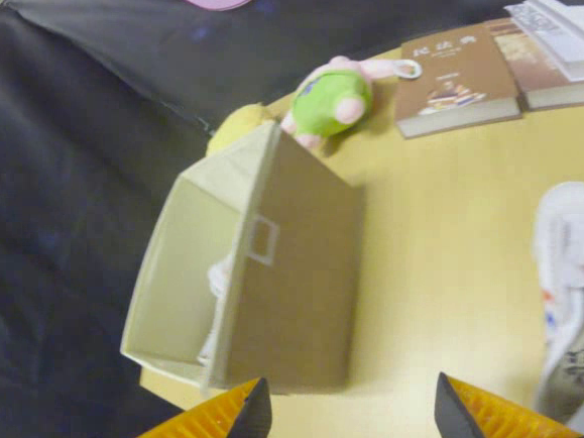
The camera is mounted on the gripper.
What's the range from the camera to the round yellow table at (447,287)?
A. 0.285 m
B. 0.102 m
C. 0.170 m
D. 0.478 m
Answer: A
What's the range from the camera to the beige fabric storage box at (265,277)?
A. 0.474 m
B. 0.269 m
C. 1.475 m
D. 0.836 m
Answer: B
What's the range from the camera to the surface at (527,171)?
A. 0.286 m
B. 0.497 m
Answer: A
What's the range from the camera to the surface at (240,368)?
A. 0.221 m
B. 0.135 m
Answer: A
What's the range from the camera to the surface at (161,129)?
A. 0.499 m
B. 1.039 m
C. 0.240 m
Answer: B
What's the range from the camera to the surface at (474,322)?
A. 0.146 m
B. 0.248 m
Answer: B
